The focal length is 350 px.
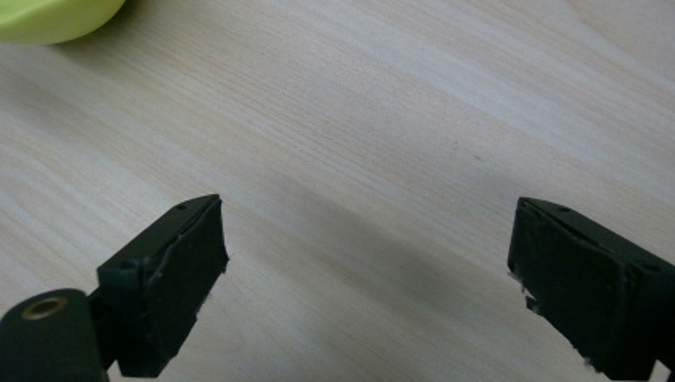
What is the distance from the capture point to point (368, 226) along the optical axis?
135 mm

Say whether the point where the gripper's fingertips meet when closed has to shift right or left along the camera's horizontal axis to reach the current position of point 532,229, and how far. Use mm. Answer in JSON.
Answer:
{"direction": "right", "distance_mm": 39}

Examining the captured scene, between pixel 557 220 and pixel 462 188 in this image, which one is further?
pixel 462 188

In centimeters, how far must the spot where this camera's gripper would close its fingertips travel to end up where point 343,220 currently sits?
2.5

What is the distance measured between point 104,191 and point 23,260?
0.146 ft

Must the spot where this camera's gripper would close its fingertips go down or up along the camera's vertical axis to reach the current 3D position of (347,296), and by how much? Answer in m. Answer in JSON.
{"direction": "down", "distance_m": 0.034}

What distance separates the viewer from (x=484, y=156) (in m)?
0.135

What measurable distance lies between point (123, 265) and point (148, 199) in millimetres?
91

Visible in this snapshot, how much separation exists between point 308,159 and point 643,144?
0.423 feet

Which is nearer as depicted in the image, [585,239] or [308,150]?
[585,239]

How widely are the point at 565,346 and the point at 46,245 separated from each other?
20.9 cm

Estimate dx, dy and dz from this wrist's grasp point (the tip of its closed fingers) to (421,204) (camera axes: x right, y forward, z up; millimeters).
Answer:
(24, 22, 1)

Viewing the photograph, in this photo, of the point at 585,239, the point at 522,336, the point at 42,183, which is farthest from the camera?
the point at 42,183

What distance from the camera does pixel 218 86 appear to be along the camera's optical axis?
0.147 metres

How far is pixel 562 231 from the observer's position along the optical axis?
75 millimetres

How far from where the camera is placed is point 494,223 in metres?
0.131

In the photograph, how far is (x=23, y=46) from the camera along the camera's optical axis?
0.158 metres

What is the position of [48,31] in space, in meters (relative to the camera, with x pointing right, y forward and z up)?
(-0.099, 0.118, 0.055)

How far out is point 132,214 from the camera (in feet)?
0.470

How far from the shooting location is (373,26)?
0.477 feet

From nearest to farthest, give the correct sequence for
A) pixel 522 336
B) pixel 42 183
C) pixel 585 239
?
pixel 585 239 < pixel 522 336 < pixel 42 183

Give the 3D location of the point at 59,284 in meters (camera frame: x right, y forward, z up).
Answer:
(-0.115, 0.142, -0.039)

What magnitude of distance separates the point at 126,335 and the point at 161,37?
136mm

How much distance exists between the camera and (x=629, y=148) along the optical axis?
0.429 ft

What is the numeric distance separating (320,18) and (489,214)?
10.7 centimetres

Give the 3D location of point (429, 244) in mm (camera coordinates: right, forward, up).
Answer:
(35, 132, -21)
